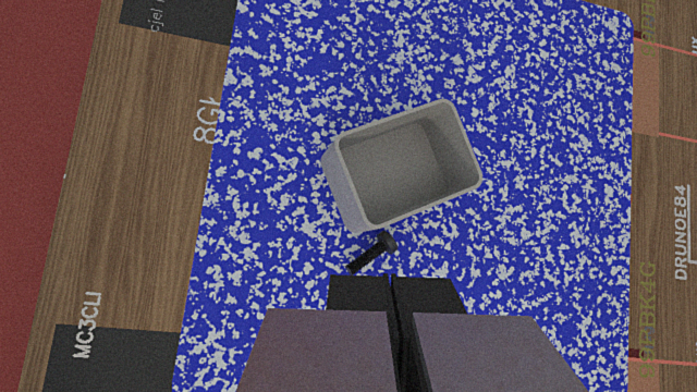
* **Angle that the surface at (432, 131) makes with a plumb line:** 0°
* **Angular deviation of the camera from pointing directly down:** 15°
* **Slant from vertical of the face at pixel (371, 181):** 90°
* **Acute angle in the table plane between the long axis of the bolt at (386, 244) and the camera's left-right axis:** 35°
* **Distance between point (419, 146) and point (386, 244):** 9 cm
